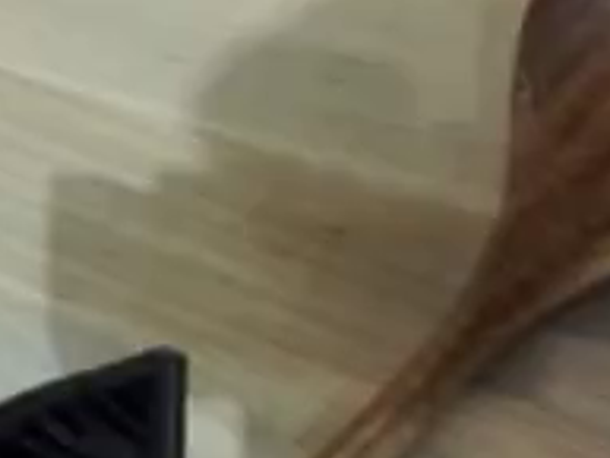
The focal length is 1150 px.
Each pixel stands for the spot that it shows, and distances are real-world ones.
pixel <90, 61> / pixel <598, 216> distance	10.8 cm
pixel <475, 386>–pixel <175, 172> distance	7.9 cm
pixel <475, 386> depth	25.0 cm
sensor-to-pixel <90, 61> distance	24.4 cm
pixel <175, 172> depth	24.7 cm
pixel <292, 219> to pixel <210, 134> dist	2.5 cm
